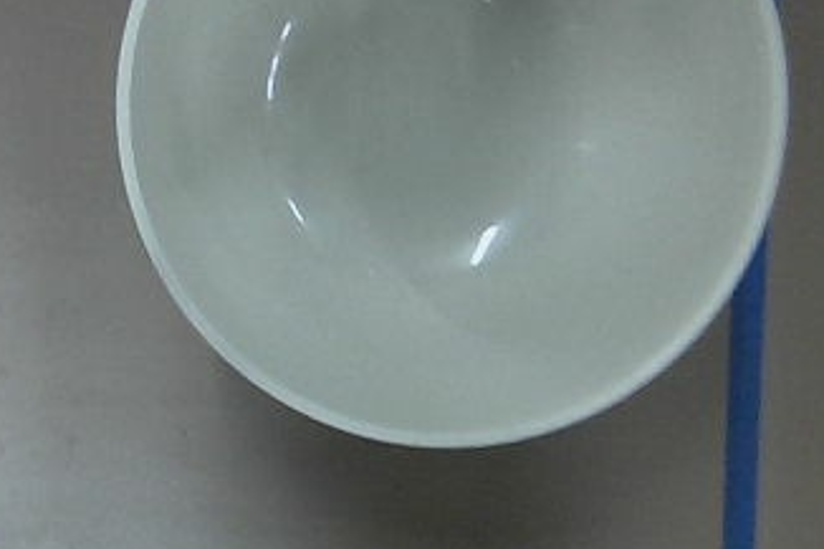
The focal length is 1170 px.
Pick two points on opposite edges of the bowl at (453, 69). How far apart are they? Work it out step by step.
Actual span ≈ 15.0 cm
Edges: (117, 103), (784, 103)
Span in pixels = 784 − 117 = 667 px
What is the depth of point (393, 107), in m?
0.334
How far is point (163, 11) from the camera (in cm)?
26.7
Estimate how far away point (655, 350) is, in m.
0.276
